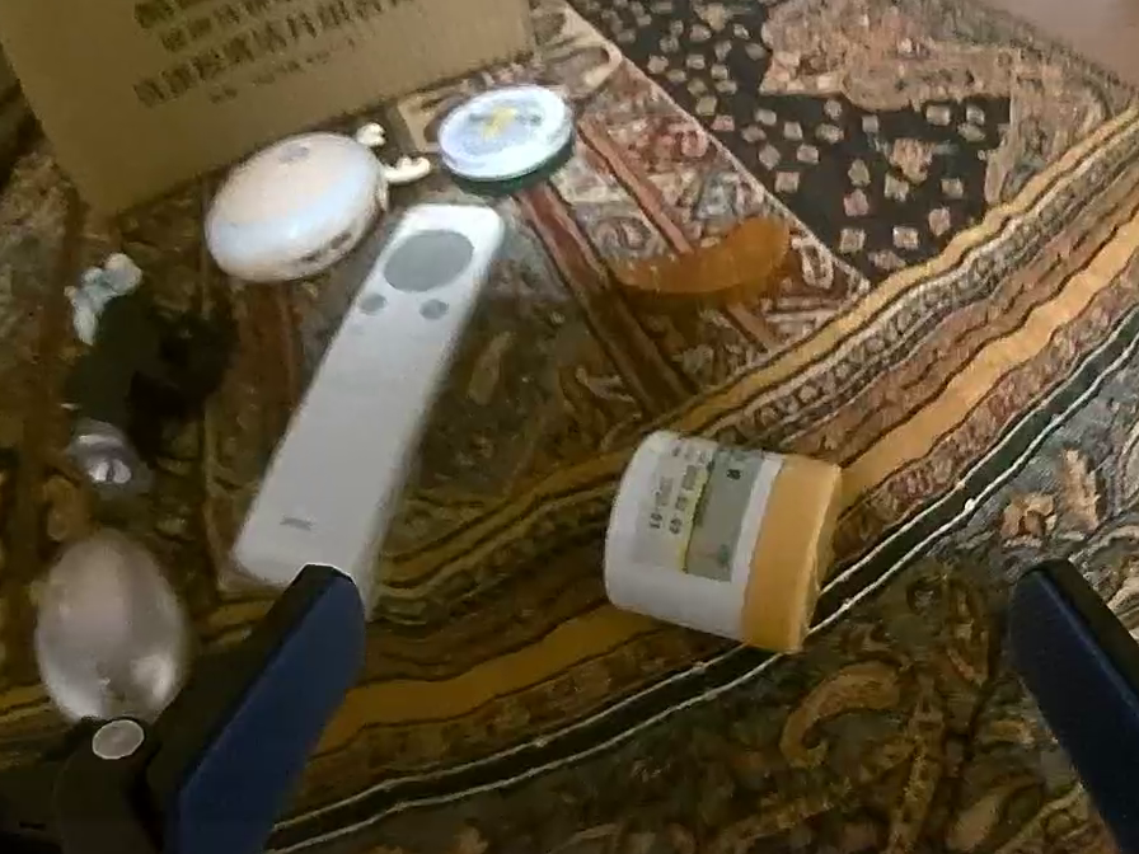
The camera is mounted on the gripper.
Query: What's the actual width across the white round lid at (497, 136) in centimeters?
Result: 5.0 centimeters
